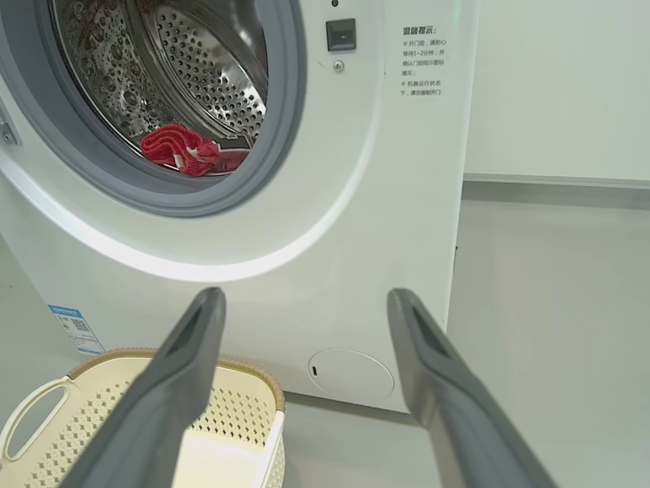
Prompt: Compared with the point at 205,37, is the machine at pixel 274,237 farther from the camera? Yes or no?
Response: no

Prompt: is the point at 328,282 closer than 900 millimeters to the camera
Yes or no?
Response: yes

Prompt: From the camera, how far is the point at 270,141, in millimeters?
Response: ~354 millimeters

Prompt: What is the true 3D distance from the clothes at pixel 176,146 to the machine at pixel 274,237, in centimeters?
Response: ~16.9 centimeters

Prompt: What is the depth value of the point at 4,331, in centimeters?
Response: ~72.2 centimeters

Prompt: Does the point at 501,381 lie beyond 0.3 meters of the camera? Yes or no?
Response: yes

